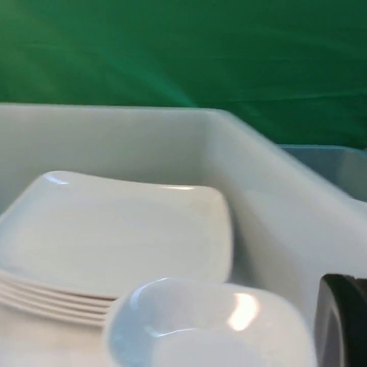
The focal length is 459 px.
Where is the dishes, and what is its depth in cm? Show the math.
Position in the image: (205, 326)
Edges: (108, 322), (305, 322)
Span in the image = 305 - 108 = 197 px
True span: about 12.6 cm
Depth = focal length * true span / span in the image = 459 * 12.6 / 197 = 29.4 cm
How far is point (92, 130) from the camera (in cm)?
57.5
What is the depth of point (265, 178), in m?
0.467
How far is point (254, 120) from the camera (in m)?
0.660
